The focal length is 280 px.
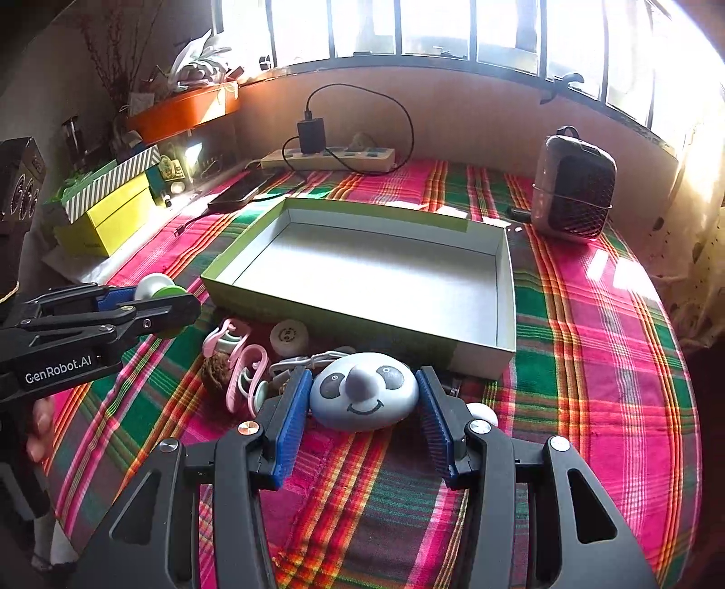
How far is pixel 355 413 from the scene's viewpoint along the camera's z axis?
9.7 centimetres

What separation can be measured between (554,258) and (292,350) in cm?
29.2

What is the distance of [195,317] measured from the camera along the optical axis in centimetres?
14.2

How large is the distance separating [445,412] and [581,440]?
14.3cm

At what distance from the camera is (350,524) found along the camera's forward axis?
0.115 m

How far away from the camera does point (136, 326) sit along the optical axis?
0.101 meters

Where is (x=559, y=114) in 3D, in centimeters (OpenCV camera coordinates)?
(37.3, -35.5, 32.9)

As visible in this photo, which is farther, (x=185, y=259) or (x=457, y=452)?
(x=185, y=259)

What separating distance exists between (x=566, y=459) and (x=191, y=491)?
0.353 feet

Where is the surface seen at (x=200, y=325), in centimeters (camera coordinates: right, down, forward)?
(-14.2, 1.9, 21.8)

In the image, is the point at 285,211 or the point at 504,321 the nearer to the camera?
the point at 504,321

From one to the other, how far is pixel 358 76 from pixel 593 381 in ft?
1.963

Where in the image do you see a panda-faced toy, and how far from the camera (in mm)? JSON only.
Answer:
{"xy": [364, 397], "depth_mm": 99}

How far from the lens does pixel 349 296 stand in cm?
23.1

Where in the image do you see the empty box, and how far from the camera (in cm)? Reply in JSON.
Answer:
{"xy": [506, 290], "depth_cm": 19.4}

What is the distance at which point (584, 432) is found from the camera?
13.1 centimetres

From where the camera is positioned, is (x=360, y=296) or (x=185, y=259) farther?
(x=185, y=259)

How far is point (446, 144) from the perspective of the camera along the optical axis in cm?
46.8

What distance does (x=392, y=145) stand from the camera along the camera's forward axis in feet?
1.651
